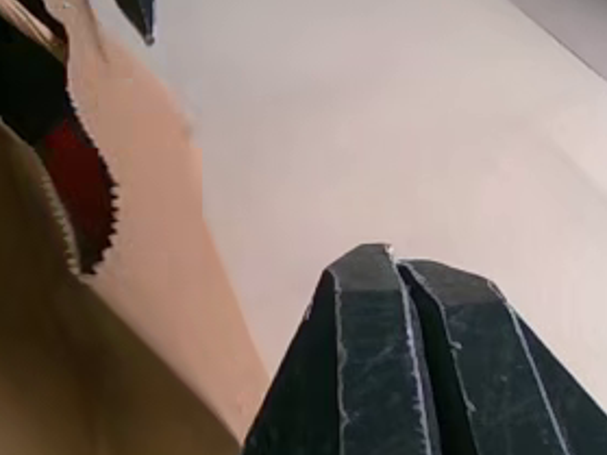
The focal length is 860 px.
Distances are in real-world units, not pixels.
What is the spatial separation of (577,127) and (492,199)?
64mm

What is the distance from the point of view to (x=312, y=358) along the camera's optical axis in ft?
0.24

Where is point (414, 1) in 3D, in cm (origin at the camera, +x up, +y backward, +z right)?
(11.8, -44.1, 5.8)

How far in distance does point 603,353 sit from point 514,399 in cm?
24.5

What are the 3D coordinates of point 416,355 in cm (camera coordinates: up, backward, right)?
(-1.1, -7.1, 0.9)

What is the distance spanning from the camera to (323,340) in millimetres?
73

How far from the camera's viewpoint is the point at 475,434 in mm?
64

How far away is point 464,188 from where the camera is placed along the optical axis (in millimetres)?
348

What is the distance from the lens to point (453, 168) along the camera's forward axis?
1.170 feet

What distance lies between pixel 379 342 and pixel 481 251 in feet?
0.85

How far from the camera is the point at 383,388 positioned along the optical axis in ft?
0.22

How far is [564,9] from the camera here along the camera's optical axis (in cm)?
43.8

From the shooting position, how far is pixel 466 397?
0.07 metres

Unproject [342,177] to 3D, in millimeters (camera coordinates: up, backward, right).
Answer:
(21, -352, 16)

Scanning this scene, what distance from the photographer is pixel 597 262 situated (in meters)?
0.32
